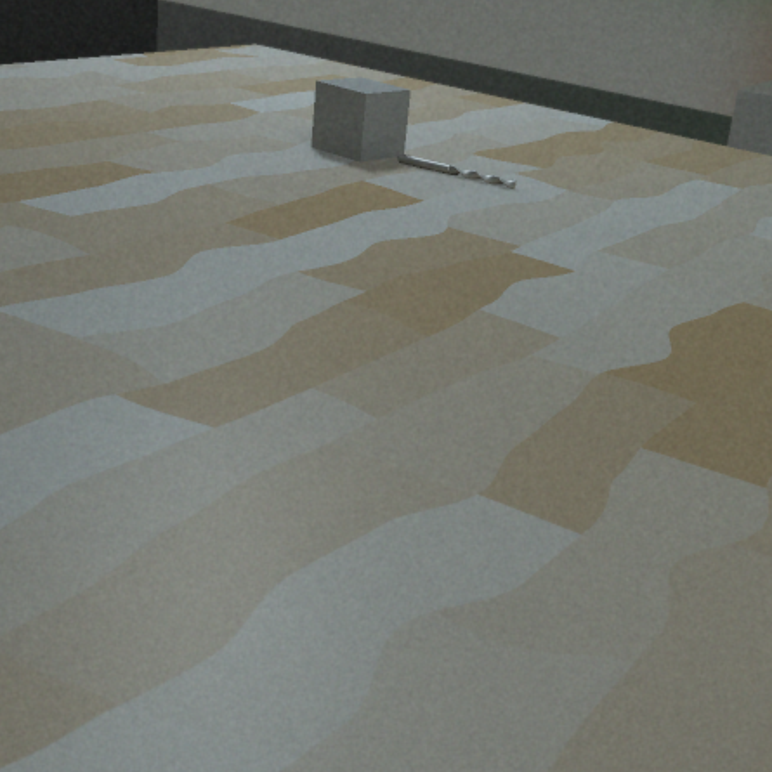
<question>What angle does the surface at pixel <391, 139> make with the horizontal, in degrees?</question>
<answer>About 90°.</answer>
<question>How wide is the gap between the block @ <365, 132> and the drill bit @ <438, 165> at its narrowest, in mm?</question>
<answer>About 12 millimeters.</answer>
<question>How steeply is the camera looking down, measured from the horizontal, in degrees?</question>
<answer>About 22°.</answer>
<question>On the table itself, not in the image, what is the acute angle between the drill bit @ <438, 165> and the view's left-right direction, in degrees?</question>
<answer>About 30°.</answer>
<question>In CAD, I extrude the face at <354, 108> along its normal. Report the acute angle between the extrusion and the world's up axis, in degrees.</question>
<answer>About 90°.</answer>
